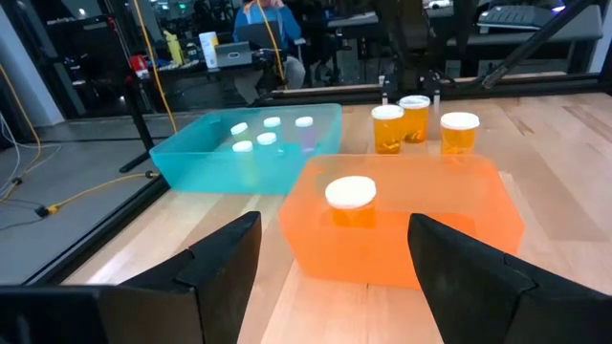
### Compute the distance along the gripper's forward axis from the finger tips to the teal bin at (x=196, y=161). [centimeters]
About 30.9 centimeters, forward only.

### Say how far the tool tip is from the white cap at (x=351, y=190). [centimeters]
The gap is 18.4 centimeters.

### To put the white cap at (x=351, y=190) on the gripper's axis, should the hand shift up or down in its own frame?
In the gripper frame, the vertical direction toward the white cap at (x=351, y=190) is down.

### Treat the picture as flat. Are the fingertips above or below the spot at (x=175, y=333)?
The fingertips appear above the spot at (x=175, y=333) in the picture.

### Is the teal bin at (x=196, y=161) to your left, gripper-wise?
yes

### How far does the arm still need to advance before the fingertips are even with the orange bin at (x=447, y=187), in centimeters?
About 21.9 centimeters, forward only.

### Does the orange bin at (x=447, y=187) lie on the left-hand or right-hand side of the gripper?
It's right for the orange bin at (x=447, y=187).

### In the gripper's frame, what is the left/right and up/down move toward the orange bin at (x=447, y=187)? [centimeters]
It's 14.1 centimeters to the right and 7.4 centimeters down in the gripper's frame.

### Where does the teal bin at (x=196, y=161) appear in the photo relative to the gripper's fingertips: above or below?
The teal bin at (x=196, y=161) appears above the gripper's fingertips in the photo.

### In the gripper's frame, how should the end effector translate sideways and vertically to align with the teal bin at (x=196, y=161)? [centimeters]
Aligning the claw with the teal bin at (x=196, y=161) in the gripper's frame takes 16.6 centimeters to the left and 7.1 centimeters down.

